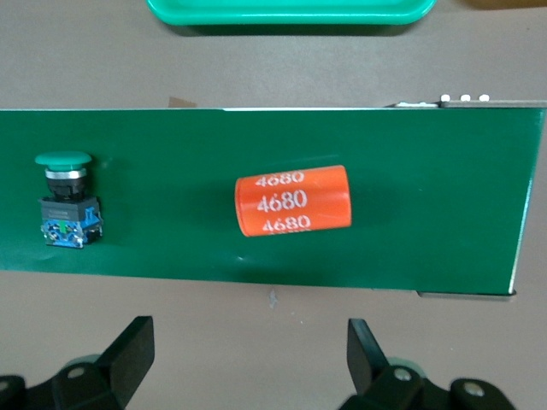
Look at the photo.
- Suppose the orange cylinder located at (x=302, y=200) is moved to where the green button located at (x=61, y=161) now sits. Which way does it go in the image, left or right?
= left
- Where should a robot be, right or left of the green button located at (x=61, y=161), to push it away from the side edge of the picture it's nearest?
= left
